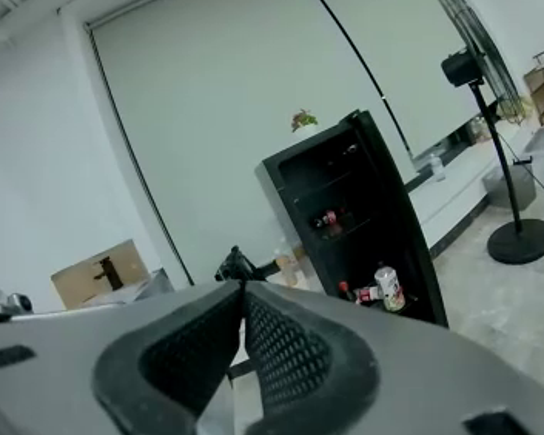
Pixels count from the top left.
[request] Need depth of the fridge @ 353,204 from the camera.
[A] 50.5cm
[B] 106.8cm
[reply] B
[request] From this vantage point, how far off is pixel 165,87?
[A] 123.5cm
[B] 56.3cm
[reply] A
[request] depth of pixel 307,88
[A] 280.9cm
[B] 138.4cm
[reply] B
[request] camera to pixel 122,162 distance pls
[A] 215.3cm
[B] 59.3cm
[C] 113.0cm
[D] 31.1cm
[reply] C
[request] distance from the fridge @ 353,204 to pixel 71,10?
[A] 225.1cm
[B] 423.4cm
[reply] A
